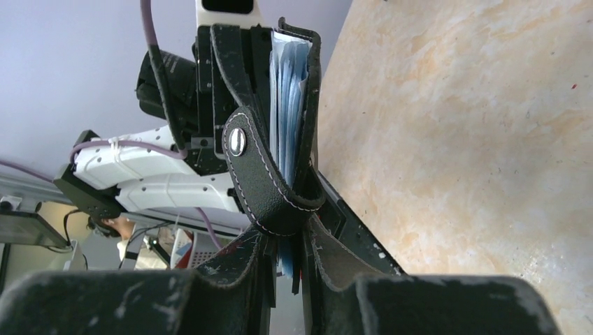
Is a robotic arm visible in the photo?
Yes, it is.
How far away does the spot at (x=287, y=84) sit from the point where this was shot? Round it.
0.12 meters
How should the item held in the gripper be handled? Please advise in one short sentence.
Grip it gently but securely by its outer cover so that the thin sheets inside are not bent.
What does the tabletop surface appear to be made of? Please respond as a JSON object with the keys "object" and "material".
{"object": "tabletop surface", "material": "stone or a stone-look material, such as marble"}
